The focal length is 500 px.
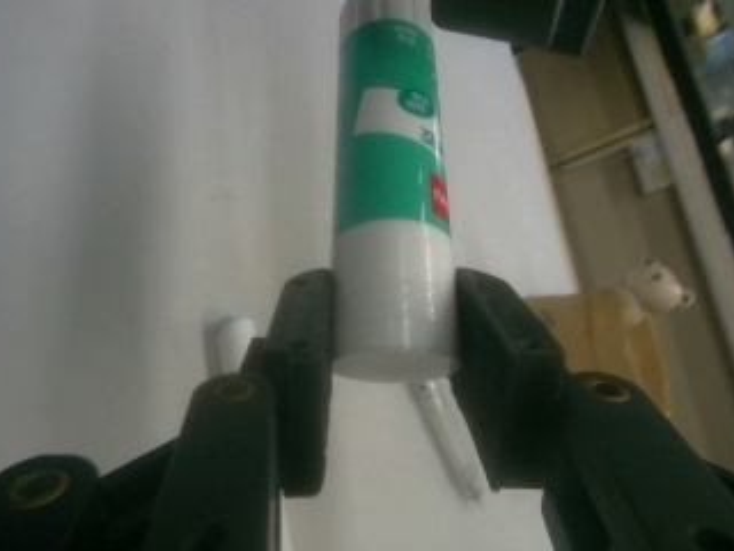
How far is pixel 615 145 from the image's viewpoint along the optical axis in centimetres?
163.4

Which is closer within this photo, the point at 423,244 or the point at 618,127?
the point at 423,244

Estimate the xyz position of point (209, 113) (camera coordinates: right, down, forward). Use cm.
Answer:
(-6.0, -6.2, 18.8)

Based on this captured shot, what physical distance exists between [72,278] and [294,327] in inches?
3.59

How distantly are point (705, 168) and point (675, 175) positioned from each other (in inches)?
5.38

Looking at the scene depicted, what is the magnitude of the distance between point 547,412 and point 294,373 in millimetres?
35

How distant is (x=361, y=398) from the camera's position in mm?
210

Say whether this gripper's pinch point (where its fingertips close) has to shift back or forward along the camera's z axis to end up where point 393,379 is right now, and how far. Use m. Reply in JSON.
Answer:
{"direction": "back", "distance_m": 0.022}

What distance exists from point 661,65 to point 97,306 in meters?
1.719

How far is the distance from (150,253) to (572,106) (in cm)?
187.2

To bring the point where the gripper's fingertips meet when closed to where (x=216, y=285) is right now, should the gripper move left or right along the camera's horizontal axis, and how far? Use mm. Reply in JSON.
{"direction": "left", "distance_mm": 56}

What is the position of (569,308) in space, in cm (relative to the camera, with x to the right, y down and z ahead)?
(12.0, 2.0, 29.9)

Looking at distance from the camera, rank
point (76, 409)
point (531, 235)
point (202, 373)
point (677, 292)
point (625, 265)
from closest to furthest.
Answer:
point (76, 409)
point (202, 373)
point (677, 292)
point (531, 235)
point (625, 265)

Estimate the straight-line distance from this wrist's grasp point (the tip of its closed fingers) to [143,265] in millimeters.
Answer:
83

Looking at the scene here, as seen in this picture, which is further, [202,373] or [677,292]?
[677,292]

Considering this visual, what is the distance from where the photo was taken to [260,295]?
183 mm

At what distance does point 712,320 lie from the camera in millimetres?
1374

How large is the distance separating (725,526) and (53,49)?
18.7 centimetres

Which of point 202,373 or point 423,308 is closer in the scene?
point 423,308

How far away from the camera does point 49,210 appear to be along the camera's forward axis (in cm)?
13.3

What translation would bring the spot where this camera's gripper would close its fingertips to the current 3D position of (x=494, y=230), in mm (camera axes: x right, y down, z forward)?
(90, -40, 262)

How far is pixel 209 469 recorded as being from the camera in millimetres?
53

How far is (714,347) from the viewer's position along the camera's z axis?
135.7cm

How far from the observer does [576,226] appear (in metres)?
1.739

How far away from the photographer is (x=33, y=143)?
0.442 ft

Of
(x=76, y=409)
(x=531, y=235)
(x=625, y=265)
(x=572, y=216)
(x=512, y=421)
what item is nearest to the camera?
(x=512, y=421)

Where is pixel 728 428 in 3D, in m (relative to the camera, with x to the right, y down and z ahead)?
(0.930, 0.393, 1.312)
